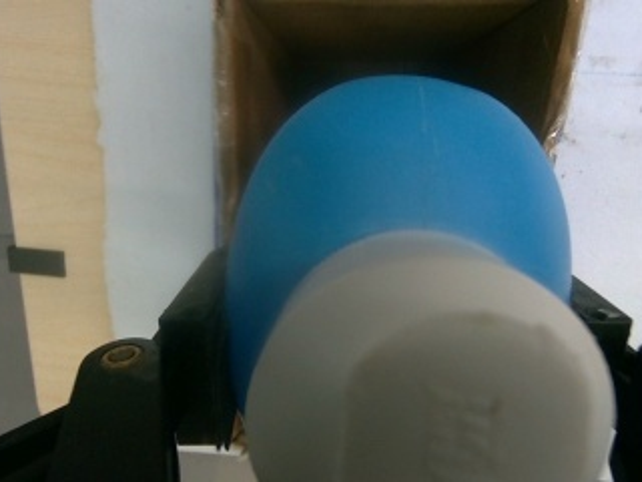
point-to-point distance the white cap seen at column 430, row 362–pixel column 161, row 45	29.7 cm
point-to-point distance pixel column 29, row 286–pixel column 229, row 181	29.9 cm
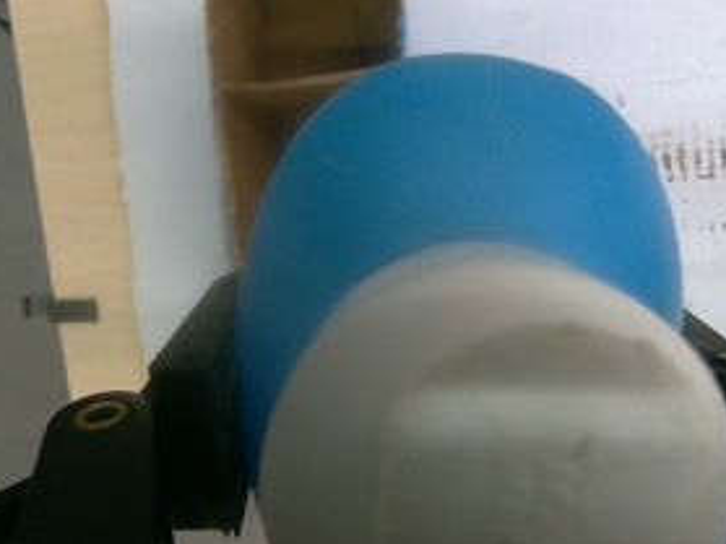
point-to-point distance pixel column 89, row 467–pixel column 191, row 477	1.8 cm
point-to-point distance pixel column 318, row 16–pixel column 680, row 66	28.3 cm
